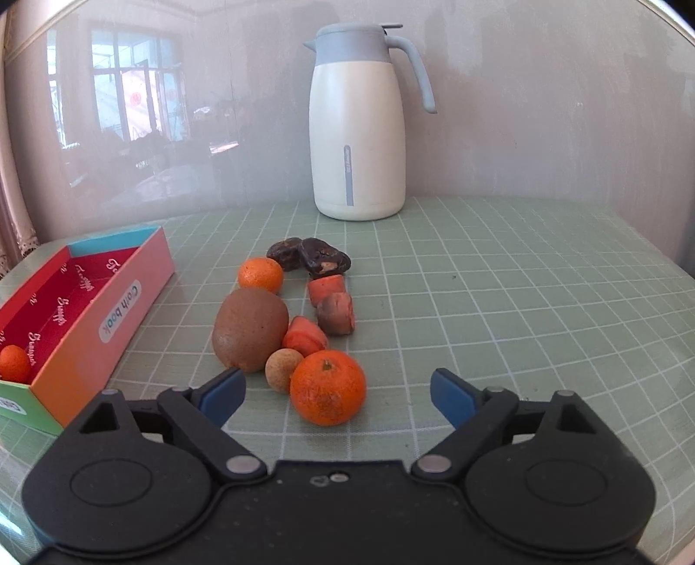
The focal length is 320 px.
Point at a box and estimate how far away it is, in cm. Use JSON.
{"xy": [130, 300], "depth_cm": 24.3}
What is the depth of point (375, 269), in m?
0.311
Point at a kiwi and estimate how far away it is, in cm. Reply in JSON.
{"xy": [250, 335], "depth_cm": 19.0}
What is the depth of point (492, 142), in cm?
45.0
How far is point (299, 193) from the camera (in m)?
0.518
